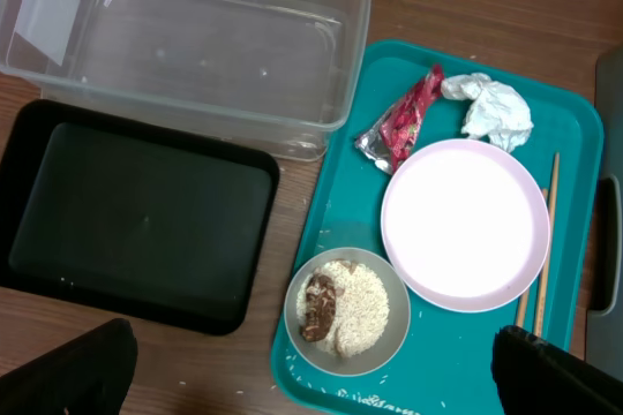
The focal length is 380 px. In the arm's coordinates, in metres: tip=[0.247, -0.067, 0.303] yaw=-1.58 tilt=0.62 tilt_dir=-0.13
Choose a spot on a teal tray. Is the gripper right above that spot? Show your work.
Teal tray: at (436, 375)
Going straight down, the gripper lands at: (291, 286)
Gap right in the picture ≈ 0.155 m
Gap up in the picture ≈ -0.094 m
Picture right, in the arm's axes = (cos(yaw), sin(yaw)) = (cos(-1.58), sin(-1.58)) = (-0.009, -1.000)
Picture up, in the arm's axes = (-sin(yaw), cos(yaw)) = (1.000, -0.009)
Move = gap right × picture right + gap up × picture up = 0.155 × (-0.009, -1.000) + (-0.094) × (1.000, -0.009) = (-0.095, -0.154) m
Goal = tip + move = (0.247, -0.067) + (-0.095, -0.154) = (0.152, -0.221) m
Distance to move = √((-0.095)² + (-0.154)²) = 0.181 m
Lined up (within 0.02 m)? 0.181 ≥ 0.02, so no
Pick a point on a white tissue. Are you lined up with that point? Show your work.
White tissue: at (497, 115)
Going straight down, the gripper lands at: (291, 286)
Gap right in the picture ≈ 0.216 m
Gap up in the picture ≈ 0.180 m
Picture right, in the arm's axes = (cos(yaw), sin(yaw)) = (cos(-1.58), sin(-1.58)) = (-0.009, -1.000)
Picture up, in the arm's axes = (-sin(yaw), cos(yaw)) = (1.000, -0.009)
Move = gap right × picture right + gap up × picture up = 0.216 × (-0.009, -1.000) + 0.180 × (1.000, -0.009) = (0.178, -0.218) m
Goal = tip + move = (0.247, -0.067) + (0.178, -0.218) = (0.425, -0.285) m
Distance to move = √(0.178² + (-0.218)²) = 0.281 m
Lined up (within 0.02 m)? 0.281 ≥ 0.02, so no
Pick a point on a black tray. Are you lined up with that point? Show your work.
Black tray: at (121, 226)
Going straight down, the gripper lands at: (291, 286)
Gap right in the picture ≈ -0.180 m
Gap up in the picture ≈ 0.058 m
Picture right, in the arm's axes = (cos(yaw), sin(yaw)) = (cos(-1.58), sin(-1.58)) = (-0.009, -1.000)
Picture up, in the arm's axes = (-sin(yaw), cos(yaw)) = (1.000, -0.009)
Move = gap right × picture right + gap up × picture up = -0.180 × (-0.009, -1.000) + 0.058 × (1.000, -0.009) = (0.060, 0.179) m
Goal = tip + move = (0.247, -0.067) + (0.060, 0.179) = (0.307, 0.112) m
Distance to move = √(0.060² + 0.179²) = 0.189 m
Lined up (within 0.02 m)? 0.189 ≥ 0.02, so no
